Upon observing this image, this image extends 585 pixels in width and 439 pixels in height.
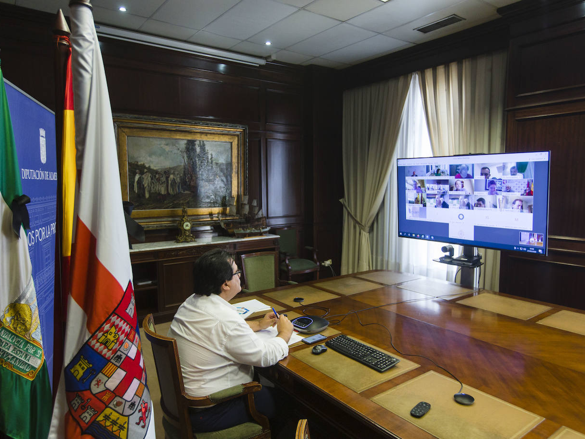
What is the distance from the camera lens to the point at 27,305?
4.42 feet

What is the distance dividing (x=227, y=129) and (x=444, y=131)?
7.97 feet

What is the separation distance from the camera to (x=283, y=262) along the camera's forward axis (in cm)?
478

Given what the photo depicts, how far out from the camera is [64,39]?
1111mm

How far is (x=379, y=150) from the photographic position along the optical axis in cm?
485

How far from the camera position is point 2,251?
1281 millimetres

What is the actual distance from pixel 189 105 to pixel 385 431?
3974mm

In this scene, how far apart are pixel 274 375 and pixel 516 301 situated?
1.52 m

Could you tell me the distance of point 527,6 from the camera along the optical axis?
10.4ft

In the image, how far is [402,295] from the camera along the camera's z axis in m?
2.43

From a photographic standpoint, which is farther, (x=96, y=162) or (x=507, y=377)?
(x=507, y=377)

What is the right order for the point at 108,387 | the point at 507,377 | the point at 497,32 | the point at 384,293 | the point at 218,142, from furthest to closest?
the point at 218,142 > the point at 497,32 > the point at 384,293 > the point at 507,377 > the point at 108,387

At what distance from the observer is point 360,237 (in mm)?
5235

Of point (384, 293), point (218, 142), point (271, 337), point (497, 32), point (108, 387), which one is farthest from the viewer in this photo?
point (218, 142)

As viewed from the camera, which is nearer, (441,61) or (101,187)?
(101,187)

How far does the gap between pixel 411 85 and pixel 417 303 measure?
315cm

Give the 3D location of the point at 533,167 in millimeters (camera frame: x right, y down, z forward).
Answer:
(1505, -327, 2398)

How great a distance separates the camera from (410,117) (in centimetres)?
458

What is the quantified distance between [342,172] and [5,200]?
458 cm

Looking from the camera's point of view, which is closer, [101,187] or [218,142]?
[101,187]

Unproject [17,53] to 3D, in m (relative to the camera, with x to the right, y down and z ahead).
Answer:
(-2.39, -1.44, 3.37)

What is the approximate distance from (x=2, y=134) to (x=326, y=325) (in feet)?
4.93

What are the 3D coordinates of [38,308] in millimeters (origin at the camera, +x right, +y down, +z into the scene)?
(-993, 349, 1515)
